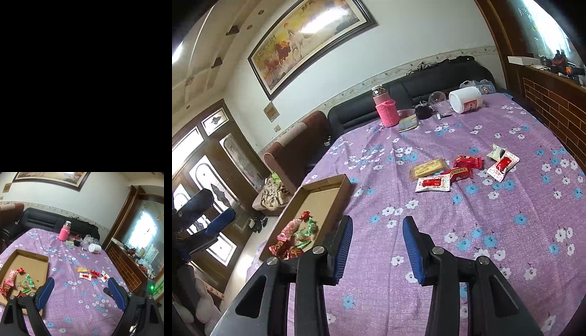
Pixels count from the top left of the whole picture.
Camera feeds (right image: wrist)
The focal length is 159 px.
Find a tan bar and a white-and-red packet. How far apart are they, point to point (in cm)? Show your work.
Tan bar: at (428, 168), depth ~ 34.3 cm
White-and-red packet: at (431, 183), depth ~ 30.3 cm
Offset in the image plane ~ 3.4 cm
Depth offset = 34.3 - 30.3 = 4.0 cm
Straight-line distance = sqrt(offset in the image plane**2 + depth offset**2) = sqrt(3.4**2 + 4.0**2) = 5.2 cm
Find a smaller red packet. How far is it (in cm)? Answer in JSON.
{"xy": [460, 173], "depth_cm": 28.0}
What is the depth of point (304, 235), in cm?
34.1
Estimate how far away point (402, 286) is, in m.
0.188
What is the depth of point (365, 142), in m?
0.657
